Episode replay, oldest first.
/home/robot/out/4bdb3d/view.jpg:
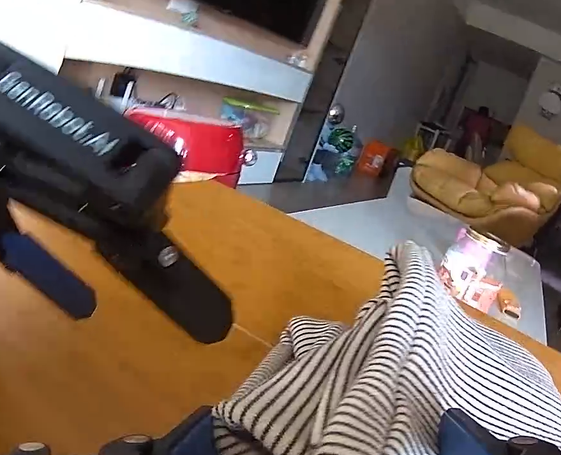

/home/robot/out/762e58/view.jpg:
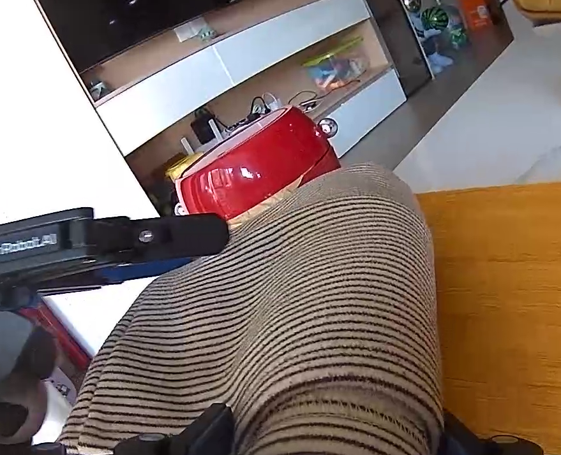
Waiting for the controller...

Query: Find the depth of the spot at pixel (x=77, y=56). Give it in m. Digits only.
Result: 1.56
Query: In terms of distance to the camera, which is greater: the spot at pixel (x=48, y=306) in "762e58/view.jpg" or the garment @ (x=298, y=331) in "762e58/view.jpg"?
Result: spot at pixel (x=48, y=306) in "762e58/view.jpg"
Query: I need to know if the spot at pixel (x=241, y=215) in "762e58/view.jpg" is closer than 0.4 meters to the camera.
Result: Nope
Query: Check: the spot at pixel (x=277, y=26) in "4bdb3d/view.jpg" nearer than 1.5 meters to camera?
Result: Nope
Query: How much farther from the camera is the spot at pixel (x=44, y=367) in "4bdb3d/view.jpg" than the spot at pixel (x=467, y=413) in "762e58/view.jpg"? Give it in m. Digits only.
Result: 0.04
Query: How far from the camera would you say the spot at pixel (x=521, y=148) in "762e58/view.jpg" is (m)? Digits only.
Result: 0.61
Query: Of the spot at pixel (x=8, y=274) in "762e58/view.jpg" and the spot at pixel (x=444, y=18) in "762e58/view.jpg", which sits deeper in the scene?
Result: spot at pixel (x=444, y=18) in "762e58/view.jpg"
